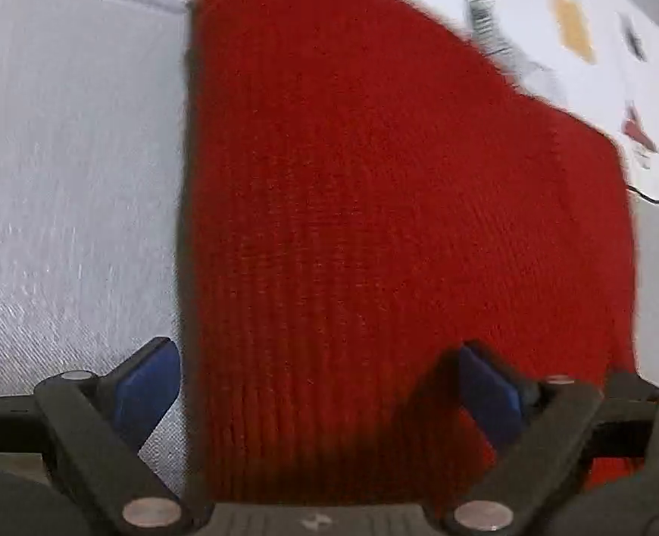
pixel (26, 96) vs pixel (172, 186) closest ... Pixel (26, 96).
range delta pixel (232, 14) minus pixel (526, 462) ... 140 mm.
pixel (133, 7) depth (from camera) ... 221 mm.
camera-to-pixel (268, 70) distance ... 206 mm.
pixel (207, 3) camera range ... 226 mm.
